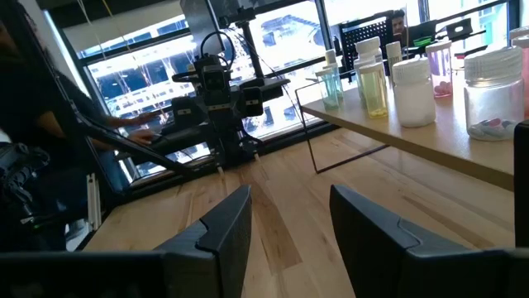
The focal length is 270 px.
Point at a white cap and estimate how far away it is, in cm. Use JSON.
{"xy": [491, 64], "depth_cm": 18.3}
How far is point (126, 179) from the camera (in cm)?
79.3
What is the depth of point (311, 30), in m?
2.12
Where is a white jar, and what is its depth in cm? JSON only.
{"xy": [414, 91], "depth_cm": 25.0}
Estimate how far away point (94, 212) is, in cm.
64.3
